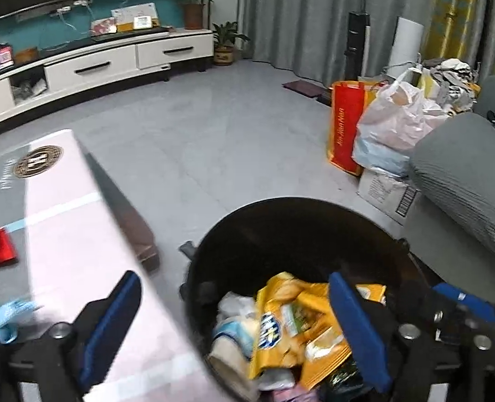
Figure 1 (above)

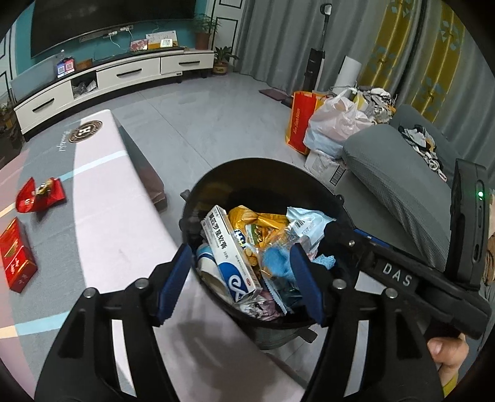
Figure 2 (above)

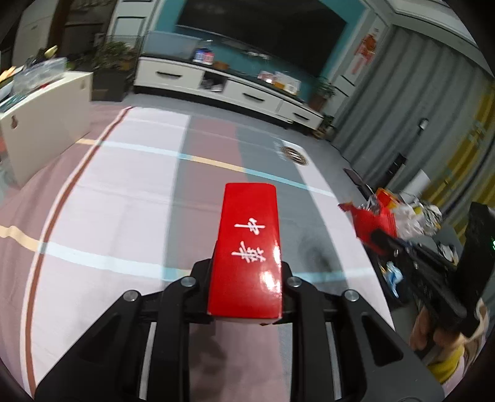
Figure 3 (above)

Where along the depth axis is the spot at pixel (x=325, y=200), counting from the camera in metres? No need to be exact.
0.4m
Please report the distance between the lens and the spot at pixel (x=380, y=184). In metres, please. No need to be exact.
1.6m
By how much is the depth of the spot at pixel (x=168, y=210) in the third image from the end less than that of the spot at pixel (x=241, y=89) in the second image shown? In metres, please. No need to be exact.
0.8m
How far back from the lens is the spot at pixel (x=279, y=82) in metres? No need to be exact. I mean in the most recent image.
1.8m
